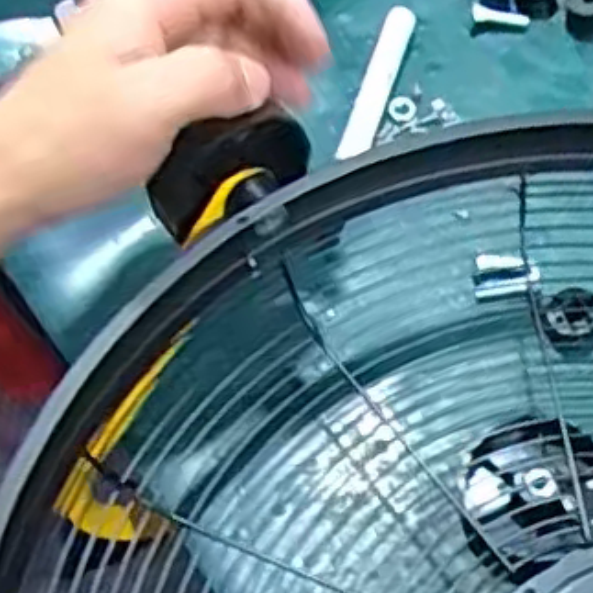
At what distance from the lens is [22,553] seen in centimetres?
35.4

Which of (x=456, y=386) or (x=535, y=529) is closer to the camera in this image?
(x=535, y=529)

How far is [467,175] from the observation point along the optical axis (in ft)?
1.444

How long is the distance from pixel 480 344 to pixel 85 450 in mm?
198

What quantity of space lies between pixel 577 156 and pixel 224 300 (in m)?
0.162

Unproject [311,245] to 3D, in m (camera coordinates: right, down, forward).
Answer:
(0.007, -0.021, 0.441)

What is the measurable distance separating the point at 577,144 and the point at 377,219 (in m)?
0.090

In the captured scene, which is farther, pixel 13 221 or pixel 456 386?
pixel 456 386

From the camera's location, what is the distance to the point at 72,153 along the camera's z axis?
0.374m

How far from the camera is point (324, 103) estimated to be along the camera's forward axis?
21.61 inches

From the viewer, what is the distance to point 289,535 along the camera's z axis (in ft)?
1.537

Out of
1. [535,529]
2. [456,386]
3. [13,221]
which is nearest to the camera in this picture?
[13,221]

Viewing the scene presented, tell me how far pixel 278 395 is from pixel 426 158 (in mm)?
124

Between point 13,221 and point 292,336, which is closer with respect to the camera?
point 13,221

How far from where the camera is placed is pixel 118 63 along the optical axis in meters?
0.378

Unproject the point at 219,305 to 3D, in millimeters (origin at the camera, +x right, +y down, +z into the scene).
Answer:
(-31, 4, 431)

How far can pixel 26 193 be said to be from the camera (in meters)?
0.385

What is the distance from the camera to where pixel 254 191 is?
40.8 cm

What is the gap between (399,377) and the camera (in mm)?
491

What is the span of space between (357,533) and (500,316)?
122 millimetres

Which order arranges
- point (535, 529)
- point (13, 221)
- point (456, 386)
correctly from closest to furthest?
point (13, 221) → point (535, 529) → point (456, 386)

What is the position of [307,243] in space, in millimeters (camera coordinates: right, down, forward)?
(5, -22, 439)
